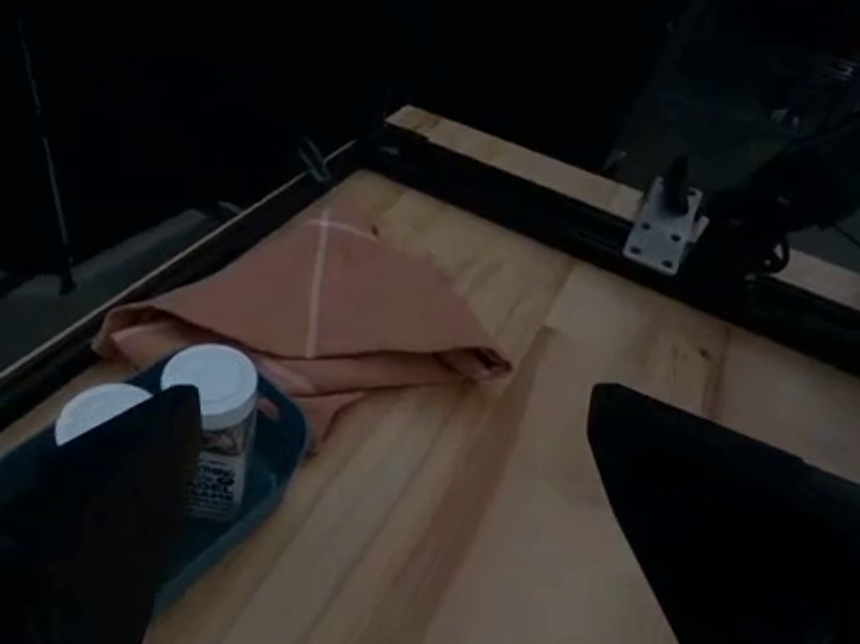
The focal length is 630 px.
**Question:** what correction lines the end effector up with the blue tray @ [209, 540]? horizontal and vertical
In inches, please.
**Answer:** left 3.3, down 7.2

**Question:** Along the gripper's pointing direction, would the blue tray lie beyond a 10 in advance? Answer yes or no.
**Answer:** no

